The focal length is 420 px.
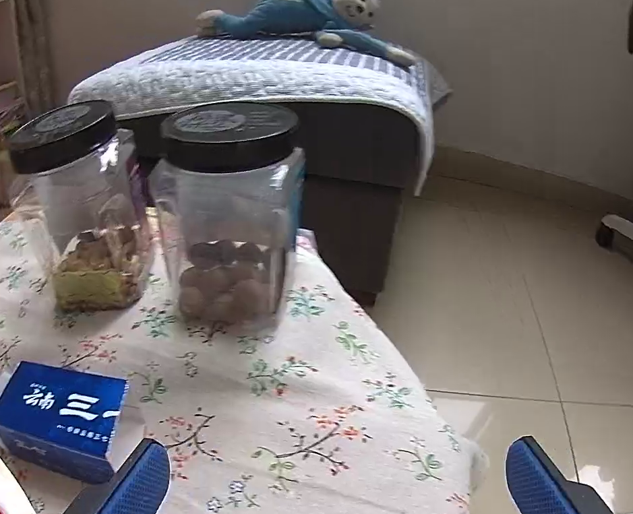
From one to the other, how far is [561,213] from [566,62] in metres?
0.46

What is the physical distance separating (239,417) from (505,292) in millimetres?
678

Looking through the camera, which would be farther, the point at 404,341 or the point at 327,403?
the point at 404,341

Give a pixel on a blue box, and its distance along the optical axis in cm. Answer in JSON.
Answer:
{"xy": [61, 418], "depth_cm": 20.9}

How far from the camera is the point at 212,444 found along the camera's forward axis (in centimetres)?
24.6

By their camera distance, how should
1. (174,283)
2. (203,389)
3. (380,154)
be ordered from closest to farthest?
(203,389) < (174,283) < (380,154)

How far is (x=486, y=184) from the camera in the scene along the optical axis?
1.16 m

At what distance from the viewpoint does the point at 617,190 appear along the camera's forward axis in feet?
3.56

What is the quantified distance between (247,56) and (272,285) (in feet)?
1.42

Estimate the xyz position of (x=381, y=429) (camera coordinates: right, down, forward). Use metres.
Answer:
(0.043, 0.115, 0.261)

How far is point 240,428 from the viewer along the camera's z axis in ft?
0.84

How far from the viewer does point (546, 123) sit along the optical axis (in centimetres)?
102.7

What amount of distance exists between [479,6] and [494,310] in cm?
77.7

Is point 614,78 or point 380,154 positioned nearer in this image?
point 380,154

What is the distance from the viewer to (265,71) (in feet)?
1.72

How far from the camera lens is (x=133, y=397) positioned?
26.9cm

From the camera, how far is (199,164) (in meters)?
0.24

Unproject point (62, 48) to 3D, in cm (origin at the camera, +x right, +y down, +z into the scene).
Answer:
(-80.0, -70.0, 102.1)
